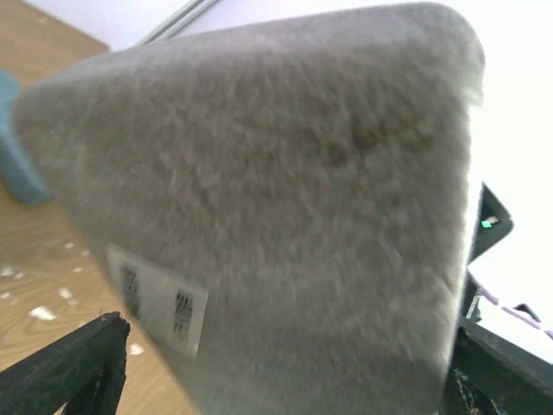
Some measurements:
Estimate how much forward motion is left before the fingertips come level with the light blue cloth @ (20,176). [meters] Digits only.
0.269

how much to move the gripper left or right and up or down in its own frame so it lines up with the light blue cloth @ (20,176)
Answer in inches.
left by 10.8, down by 2.0

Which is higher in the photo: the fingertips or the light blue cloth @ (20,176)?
the light blue cloth @ (20,176)

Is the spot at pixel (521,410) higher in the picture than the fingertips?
no

